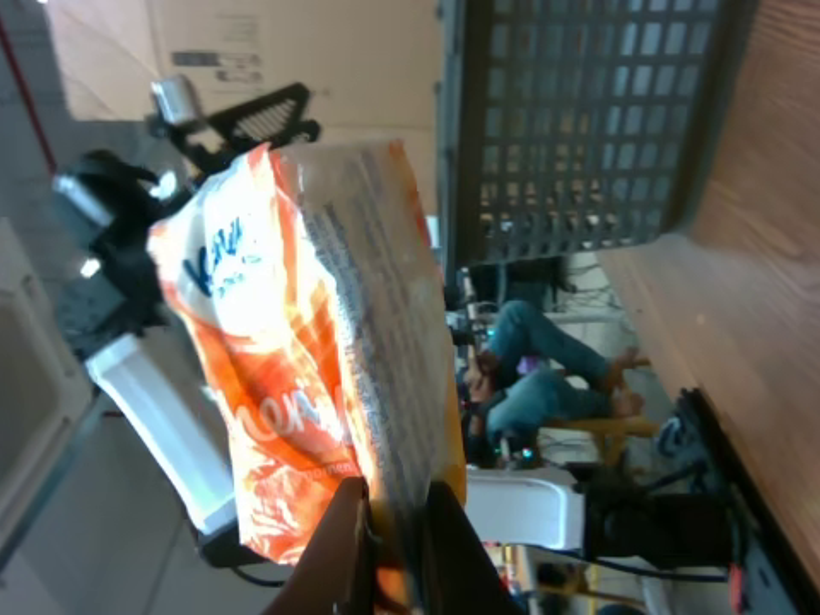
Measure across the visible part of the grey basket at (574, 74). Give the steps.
True span: about 26.1 cm
Edge pixels: (438, 135), (692, 135)
Apparent span = 692 - 438 = 254 px
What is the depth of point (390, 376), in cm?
8.5
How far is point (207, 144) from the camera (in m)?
0.473
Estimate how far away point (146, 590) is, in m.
3.808
